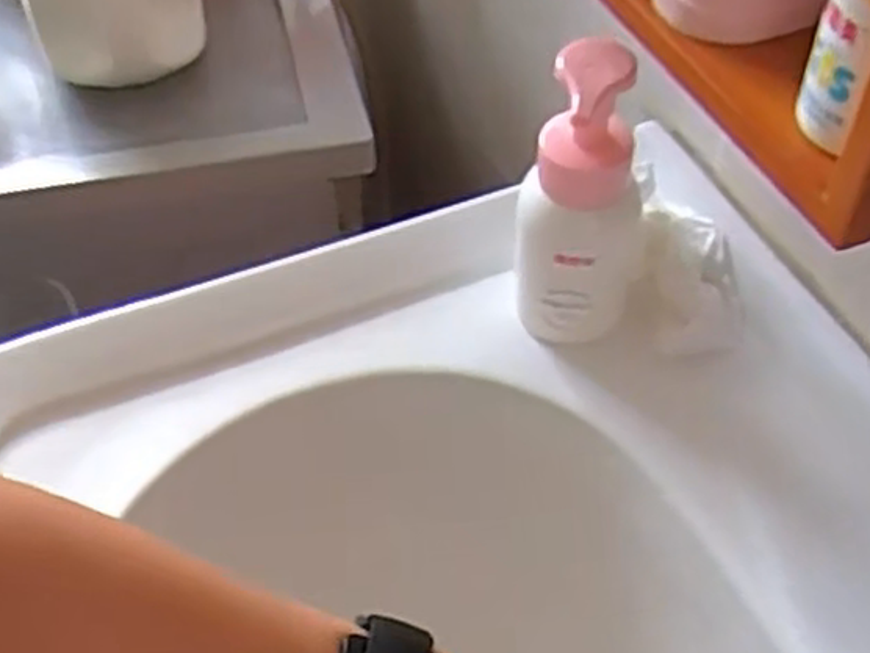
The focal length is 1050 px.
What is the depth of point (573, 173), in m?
0.502
